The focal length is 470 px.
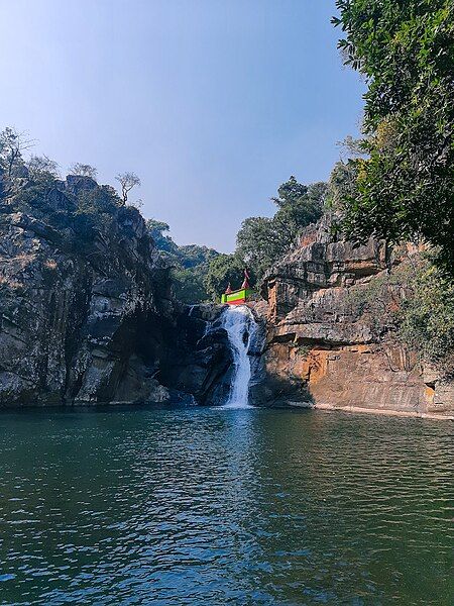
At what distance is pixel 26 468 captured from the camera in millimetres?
15133

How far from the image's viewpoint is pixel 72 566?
8.07 m

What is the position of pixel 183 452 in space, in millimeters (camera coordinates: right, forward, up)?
(-1694, 18109, -5784)

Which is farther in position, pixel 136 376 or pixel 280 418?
pixel 136 376

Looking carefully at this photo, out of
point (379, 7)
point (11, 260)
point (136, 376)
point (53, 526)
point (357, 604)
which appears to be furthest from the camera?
point (136, 376)

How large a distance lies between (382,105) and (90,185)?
47.3m

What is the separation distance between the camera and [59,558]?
27.5ft

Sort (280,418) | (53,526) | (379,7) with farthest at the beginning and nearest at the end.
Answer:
(280,418) > (379,7) > (53,526)

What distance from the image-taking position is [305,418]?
30172 millimetres

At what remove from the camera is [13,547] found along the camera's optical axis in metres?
8.80

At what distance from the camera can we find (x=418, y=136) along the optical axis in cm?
1099

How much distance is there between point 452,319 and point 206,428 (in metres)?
15.8

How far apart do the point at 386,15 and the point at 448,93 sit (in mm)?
3303

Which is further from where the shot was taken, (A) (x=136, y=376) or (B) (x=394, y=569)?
(A) (x=136, y=376)

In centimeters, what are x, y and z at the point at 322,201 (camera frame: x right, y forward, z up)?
(1237, 6084, 1315)

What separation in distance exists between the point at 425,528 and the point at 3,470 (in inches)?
482

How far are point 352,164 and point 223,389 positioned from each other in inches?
1335

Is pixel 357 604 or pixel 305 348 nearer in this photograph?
pixel 357 604

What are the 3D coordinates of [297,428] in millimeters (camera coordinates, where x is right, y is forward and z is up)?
(3723, 24906, -6669)

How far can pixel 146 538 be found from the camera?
9383 mm

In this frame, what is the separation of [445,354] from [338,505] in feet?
70.3

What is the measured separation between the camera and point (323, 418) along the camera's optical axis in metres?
30.1

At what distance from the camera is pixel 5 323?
117ft
